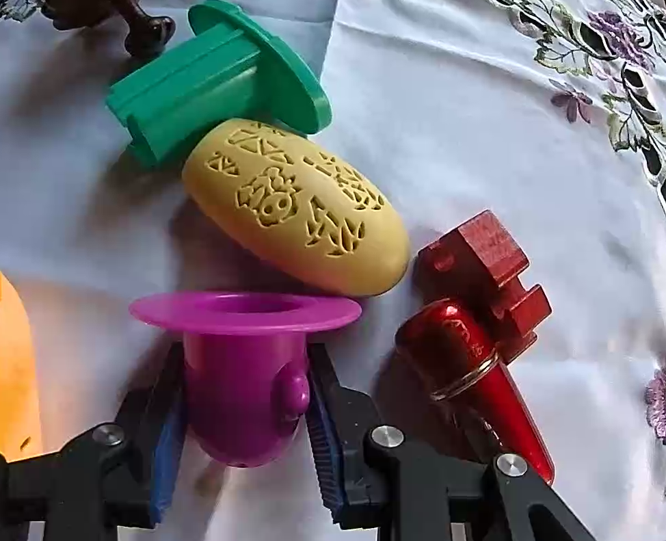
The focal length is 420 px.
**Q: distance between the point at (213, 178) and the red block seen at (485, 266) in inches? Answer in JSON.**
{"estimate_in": 3.2}

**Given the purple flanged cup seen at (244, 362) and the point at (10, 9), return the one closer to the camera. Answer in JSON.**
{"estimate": "purple flanged cup seen at (244, 362)"}

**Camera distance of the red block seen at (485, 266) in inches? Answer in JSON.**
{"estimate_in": 4.4}

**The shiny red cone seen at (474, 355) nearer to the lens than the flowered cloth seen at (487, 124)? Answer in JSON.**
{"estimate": true}

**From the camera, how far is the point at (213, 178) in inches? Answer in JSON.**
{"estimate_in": 4.6}

